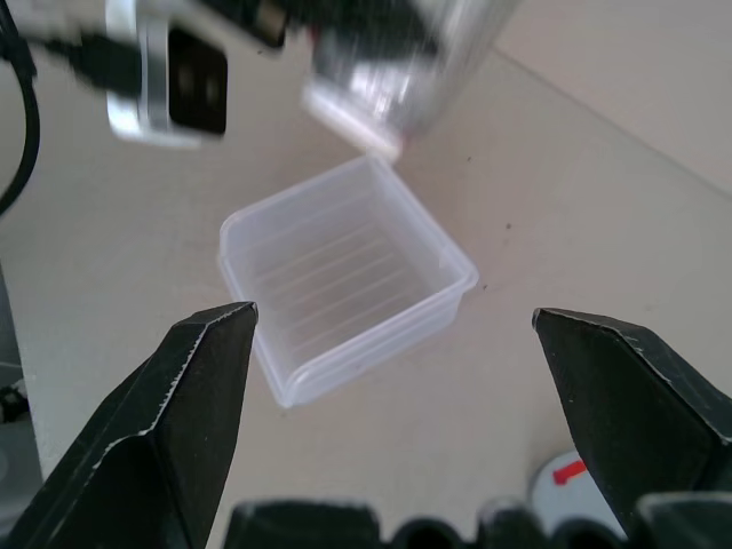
For this image, determine the depth of the spot at x=539, y=312.
4.0 inches
How much further from the lens than the spot at x=574, y=422 is the spot at x=166, y=29?
2.3 inches
which one closer to camera, the spot at x=124, y=96 or the spot at x=630, y=424?
The spot at x=630, y=424
i need the depth for the spot at x=109, y=399
2.5 inches
Measure the spot at x=166, y=29 to the spot at x=574, y=422, straight line.
6.4 inches
how far away is the spot at x=630, y=424 from the spot at x=124, y=96
6.7 inches
From the camera, how far is the spot at x=220, y=474?
3.0 inches
